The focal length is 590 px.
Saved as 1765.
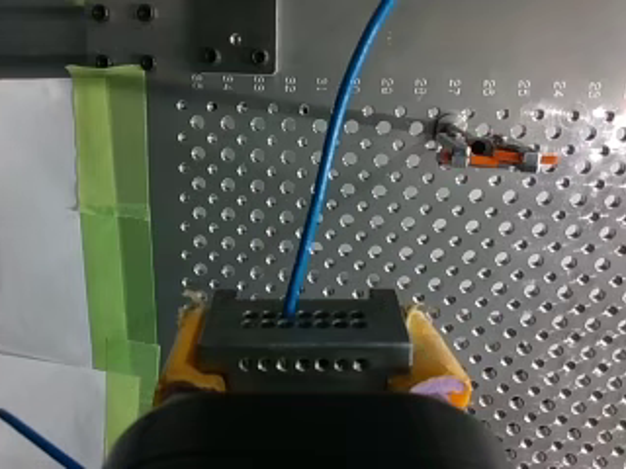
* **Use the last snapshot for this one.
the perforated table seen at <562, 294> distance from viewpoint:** 15.2 inches
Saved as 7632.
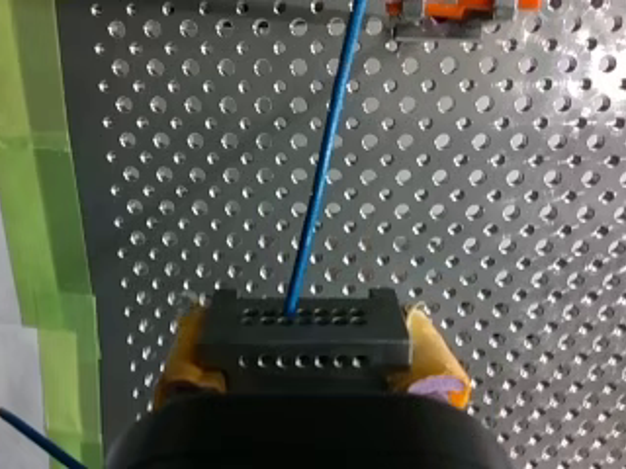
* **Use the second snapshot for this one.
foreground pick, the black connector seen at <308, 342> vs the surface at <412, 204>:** The black connector seen at <308, 342>
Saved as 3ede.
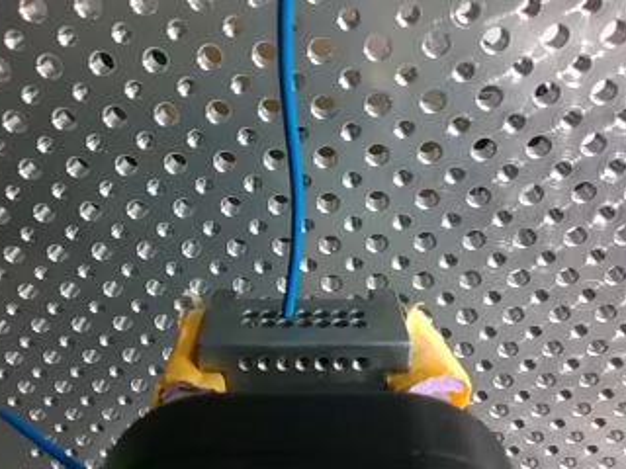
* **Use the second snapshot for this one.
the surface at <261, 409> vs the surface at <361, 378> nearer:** The surface at <261, 409>
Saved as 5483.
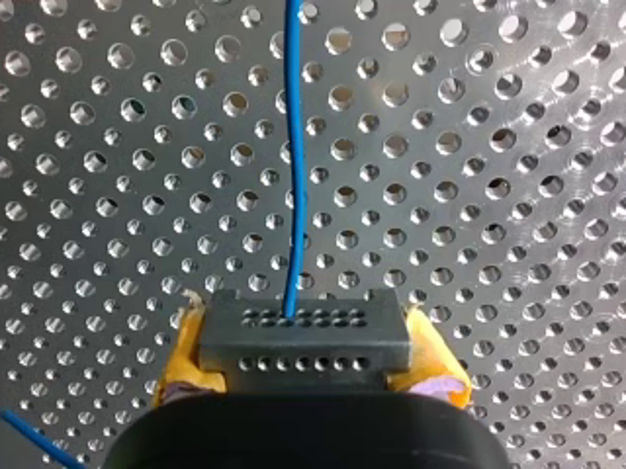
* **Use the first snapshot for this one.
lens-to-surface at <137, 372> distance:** 16.9 inches
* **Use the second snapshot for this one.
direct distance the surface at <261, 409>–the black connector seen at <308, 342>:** 1.3 inches
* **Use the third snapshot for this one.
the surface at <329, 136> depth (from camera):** 9.0 inches
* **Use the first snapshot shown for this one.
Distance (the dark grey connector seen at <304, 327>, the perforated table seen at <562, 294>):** 12.4 inches
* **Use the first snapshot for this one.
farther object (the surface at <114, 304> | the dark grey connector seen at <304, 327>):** The surface at <114, 304>
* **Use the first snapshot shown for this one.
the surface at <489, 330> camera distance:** 15.5 inches
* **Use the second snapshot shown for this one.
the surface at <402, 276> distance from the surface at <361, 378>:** 9.6 inches
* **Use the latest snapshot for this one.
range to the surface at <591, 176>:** 9.2 inches
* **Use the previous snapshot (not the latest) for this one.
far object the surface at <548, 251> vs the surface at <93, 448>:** The surface at <93, 448>
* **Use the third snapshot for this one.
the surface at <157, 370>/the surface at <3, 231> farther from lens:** The surface at <157, 370>
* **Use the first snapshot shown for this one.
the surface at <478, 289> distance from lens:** 15.3 inches
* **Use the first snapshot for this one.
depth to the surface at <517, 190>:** 14.6 inches
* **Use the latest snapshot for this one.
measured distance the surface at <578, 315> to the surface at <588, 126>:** 3.5 inches
